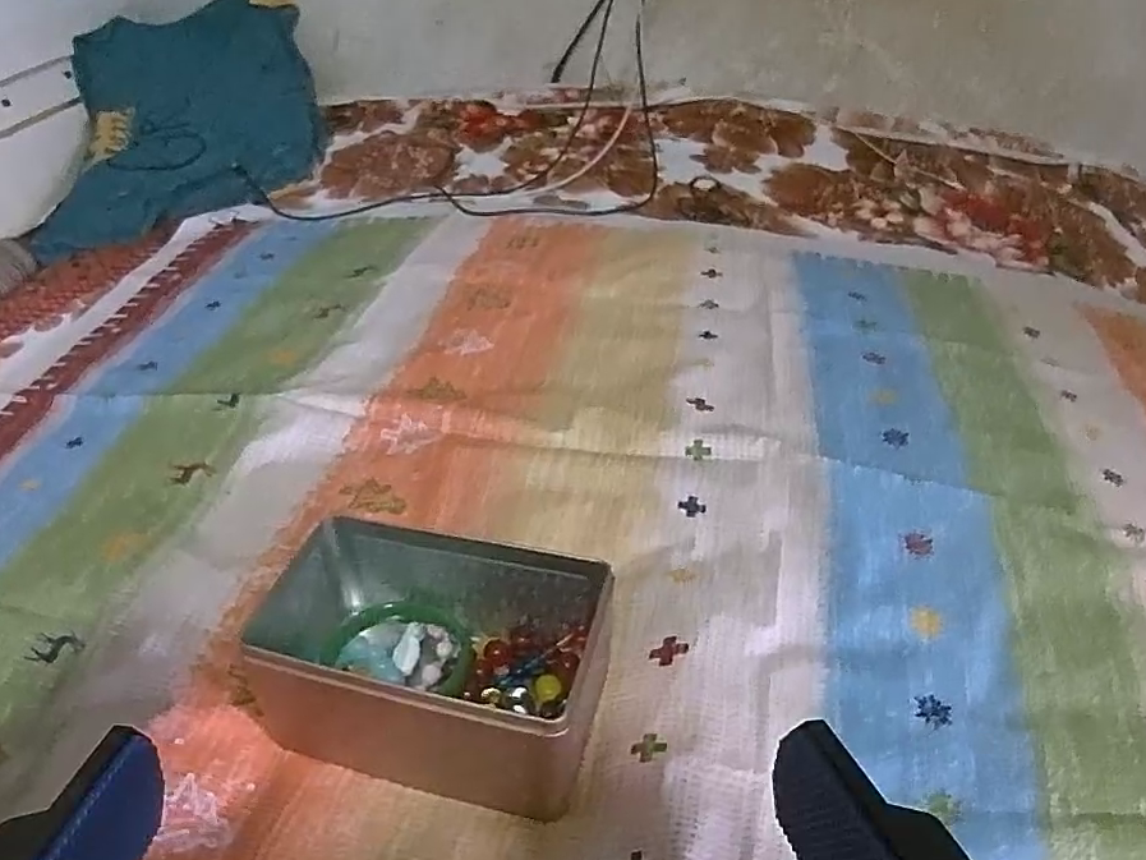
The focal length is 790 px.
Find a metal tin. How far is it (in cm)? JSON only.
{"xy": [458, 749], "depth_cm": 29.8}
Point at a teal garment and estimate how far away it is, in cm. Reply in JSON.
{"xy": [202, 109], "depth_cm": 99.8}
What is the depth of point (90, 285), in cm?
80.6
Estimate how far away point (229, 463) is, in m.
0.515
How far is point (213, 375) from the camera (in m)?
0.612
